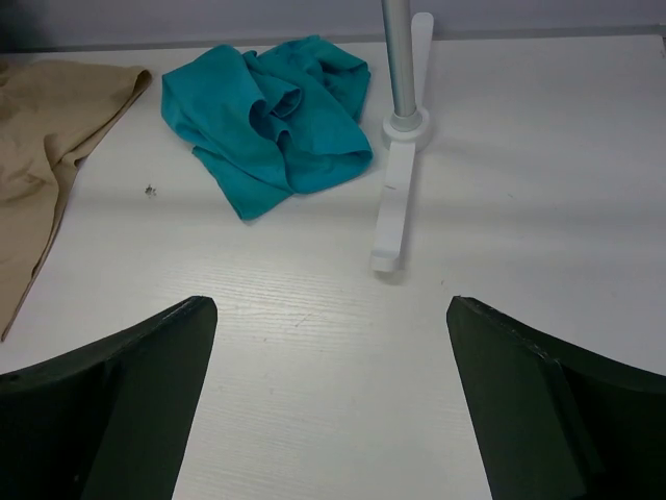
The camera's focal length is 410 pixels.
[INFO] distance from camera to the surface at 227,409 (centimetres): 39.8
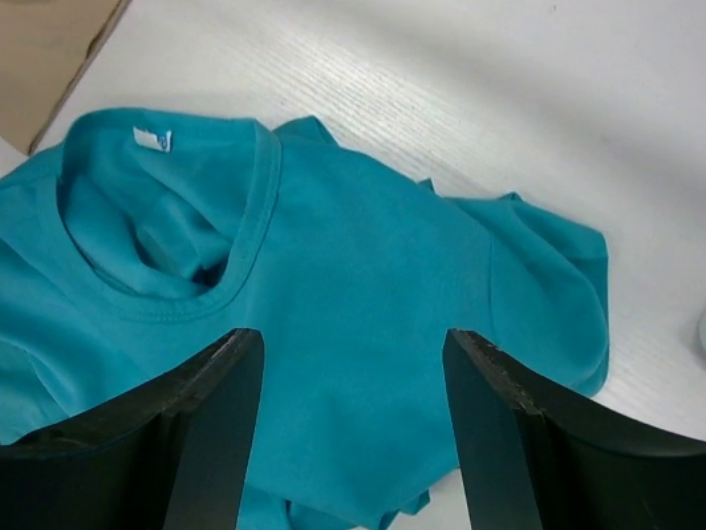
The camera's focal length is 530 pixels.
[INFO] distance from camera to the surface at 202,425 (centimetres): 9.6
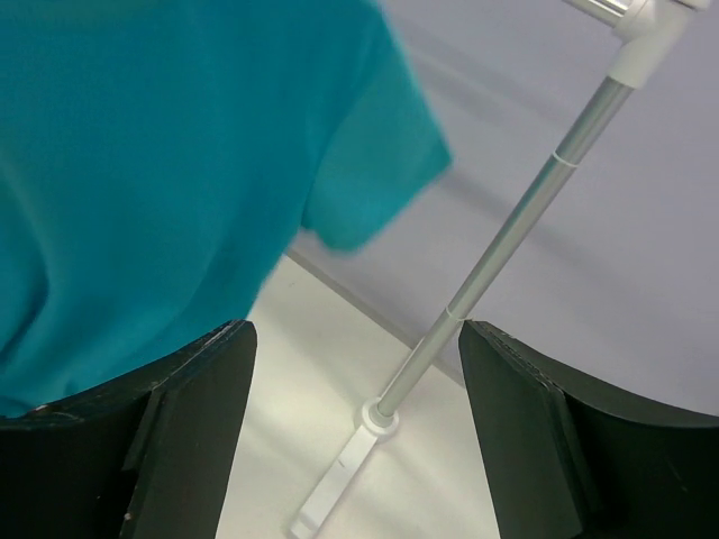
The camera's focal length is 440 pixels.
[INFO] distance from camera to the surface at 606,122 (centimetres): 30.4
